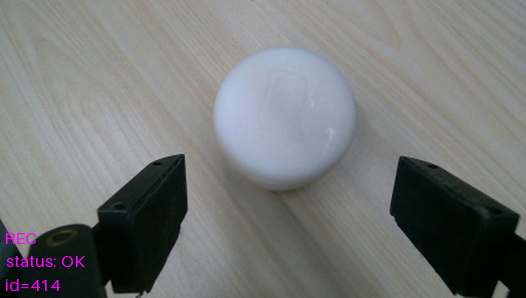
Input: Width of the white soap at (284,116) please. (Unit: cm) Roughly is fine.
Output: 6 centimetres
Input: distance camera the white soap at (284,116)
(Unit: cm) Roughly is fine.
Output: 12 centimetres
